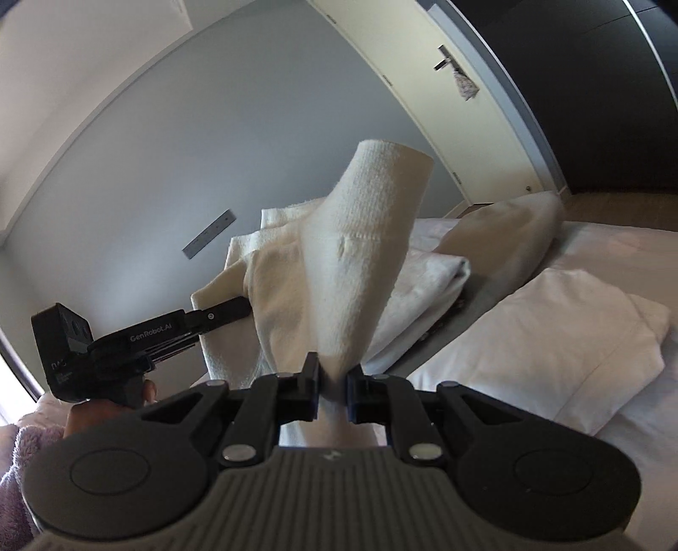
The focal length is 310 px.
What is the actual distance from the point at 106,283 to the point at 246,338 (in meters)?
2.365

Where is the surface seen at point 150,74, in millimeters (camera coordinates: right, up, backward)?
(-1386, 1600, -1702)

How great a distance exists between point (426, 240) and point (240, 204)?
1474 mm

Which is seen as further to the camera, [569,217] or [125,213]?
[125,213]

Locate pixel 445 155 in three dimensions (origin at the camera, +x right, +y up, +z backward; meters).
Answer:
(0.856, 0.988, -2.159)

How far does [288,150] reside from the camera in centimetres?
203.5

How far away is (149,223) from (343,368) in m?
2.305

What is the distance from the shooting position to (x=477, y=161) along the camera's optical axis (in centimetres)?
189.1

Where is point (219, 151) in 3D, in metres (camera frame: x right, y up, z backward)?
(-0.787, 0.927, -1.950)

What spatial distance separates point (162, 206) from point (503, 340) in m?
2.224

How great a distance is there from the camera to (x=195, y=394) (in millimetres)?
79

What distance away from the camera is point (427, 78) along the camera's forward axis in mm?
1633

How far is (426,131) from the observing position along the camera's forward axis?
2.131m

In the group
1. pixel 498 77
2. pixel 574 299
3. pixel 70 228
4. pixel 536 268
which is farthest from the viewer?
pixel 70 228

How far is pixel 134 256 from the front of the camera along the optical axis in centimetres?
197.2

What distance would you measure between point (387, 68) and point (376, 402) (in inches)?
96.04

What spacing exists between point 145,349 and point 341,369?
170 mm

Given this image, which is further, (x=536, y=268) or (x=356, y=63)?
(x=356, y=63)

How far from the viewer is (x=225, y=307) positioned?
0.256 metres

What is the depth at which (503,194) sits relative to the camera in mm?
1899

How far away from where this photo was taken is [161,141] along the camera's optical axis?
6.056 feet

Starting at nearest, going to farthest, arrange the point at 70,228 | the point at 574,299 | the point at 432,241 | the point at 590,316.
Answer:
the point at 590,316, the point at 574,299, the point at 432,241, the point at 70,228

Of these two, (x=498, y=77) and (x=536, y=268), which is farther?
(x=498, y=77)
